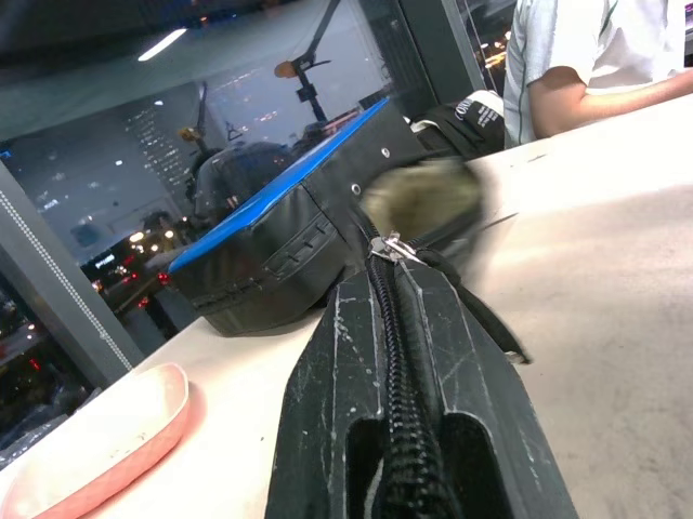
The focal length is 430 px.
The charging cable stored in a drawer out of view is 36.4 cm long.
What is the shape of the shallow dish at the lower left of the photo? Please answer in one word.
Oval
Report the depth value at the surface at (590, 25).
75.6 cm
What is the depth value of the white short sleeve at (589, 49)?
76.4 cm
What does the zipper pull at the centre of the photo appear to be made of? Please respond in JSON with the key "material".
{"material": "metal"}
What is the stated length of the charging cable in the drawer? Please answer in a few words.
36.4 cm
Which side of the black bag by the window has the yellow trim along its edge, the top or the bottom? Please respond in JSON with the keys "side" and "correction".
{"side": "top", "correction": "The trim is blue, not yellow."}
